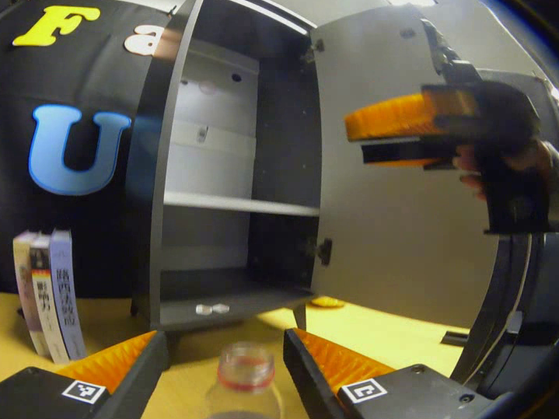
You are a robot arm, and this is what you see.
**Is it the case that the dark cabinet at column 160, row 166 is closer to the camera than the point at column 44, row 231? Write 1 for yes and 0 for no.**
1

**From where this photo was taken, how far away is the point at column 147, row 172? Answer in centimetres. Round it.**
Looks like 33 cm.

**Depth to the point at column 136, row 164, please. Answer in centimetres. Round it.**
Its depth is about 41 cm.

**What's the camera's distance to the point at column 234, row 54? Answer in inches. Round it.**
Its depth is about 28 in.

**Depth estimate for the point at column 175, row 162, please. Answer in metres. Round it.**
Its depth is about 0.61 m.

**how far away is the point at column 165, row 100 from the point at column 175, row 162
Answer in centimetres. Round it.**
That's roughly 33 cm.

